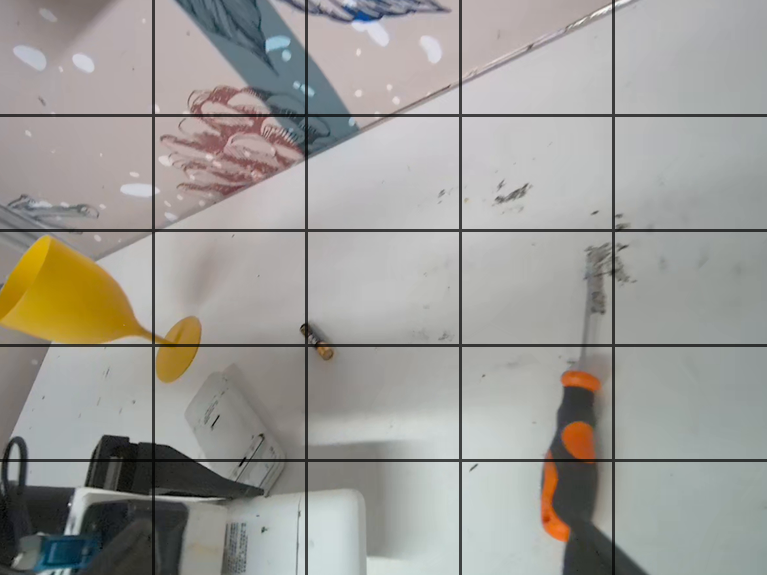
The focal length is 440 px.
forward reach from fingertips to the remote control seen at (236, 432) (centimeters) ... 22.0
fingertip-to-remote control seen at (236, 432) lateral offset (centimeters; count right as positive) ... -10.2
